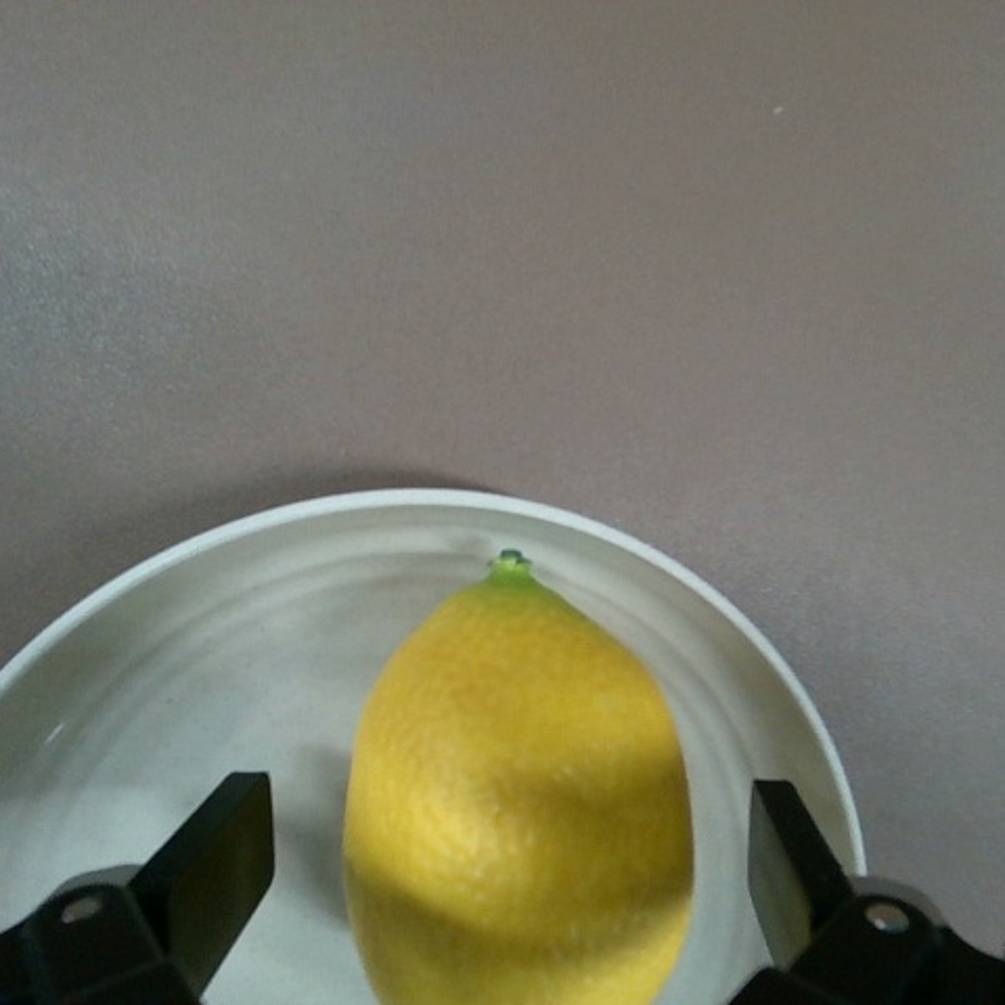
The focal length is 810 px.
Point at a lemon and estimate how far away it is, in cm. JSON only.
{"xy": [516, 809], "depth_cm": 12.4}
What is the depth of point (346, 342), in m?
0.18
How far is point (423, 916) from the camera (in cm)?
12.4
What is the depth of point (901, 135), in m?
0.20
